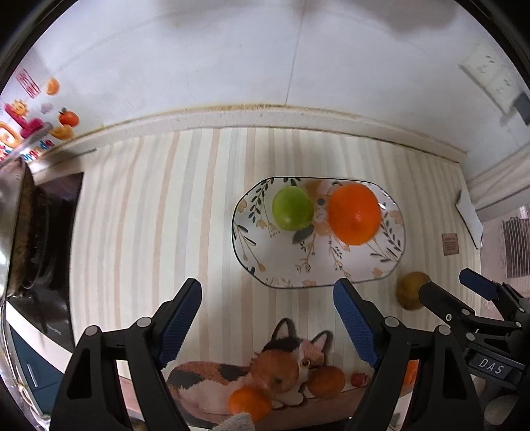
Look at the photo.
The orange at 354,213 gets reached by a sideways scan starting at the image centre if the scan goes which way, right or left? right
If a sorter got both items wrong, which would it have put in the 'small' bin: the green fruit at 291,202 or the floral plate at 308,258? the floral plate
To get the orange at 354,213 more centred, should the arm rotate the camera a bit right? yes
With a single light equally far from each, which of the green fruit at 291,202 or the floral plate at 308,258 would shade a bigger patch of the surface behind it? the floral plate
